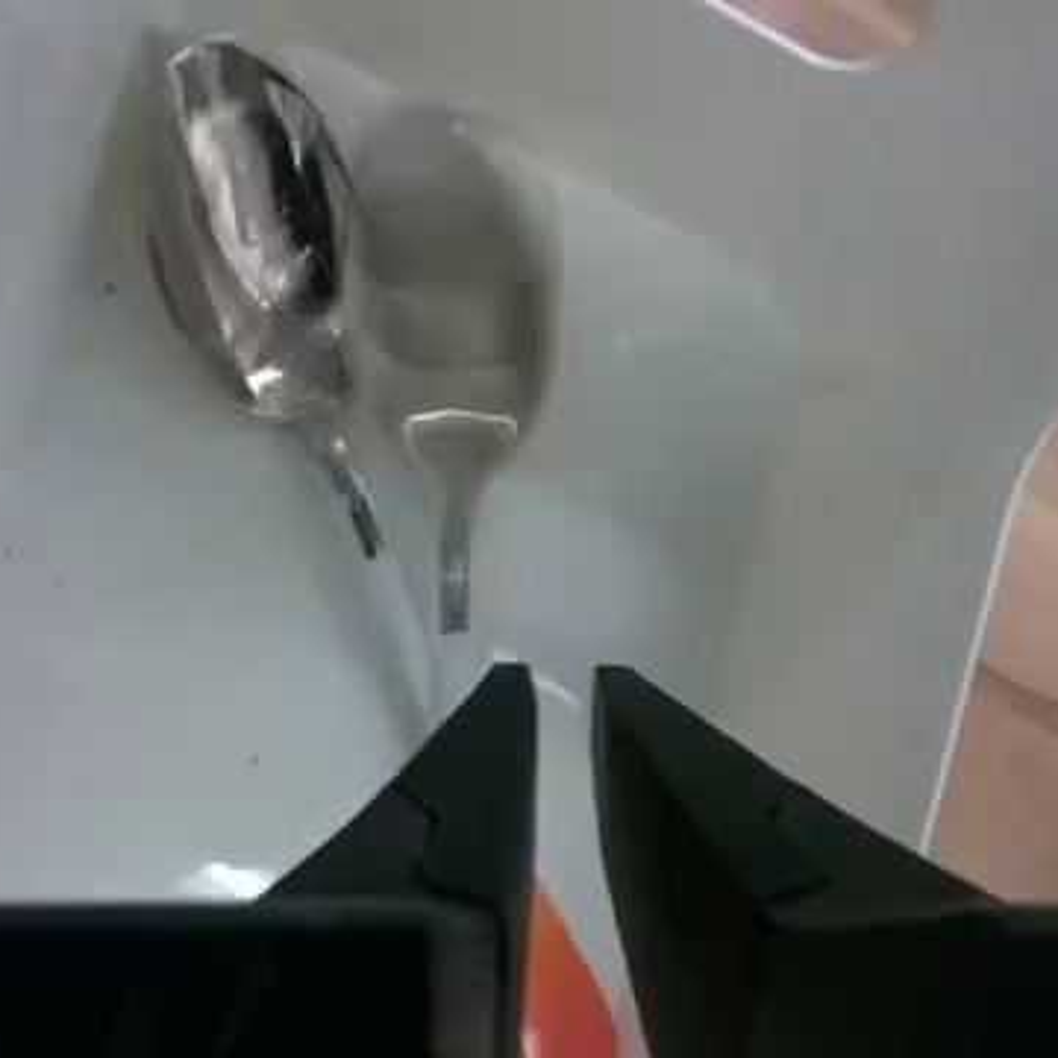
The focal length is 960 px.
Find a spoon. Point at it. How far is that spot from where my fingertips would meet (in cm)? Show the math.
Where the fingertips would meet: at (567, 704), depth ≈ 11.0 cm
Spoon: at (459, 254), depth ≈ 16.0 cm
Forward = object depth - fingertip depth = 16.0 - 11.0 = 5.0 cm
Right of the fingertips ≈ -1.3 cm
Down from the fingertips ≈ -6.7 cm
Total distance = √(forward² + right² + down²) = √(5.0² + (-1.3)² + (-6.7)²) = 8.5 cm
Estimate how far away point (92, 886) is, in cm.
14.3
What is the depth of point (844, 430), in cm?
17.3
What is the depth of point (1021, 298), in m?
0.135
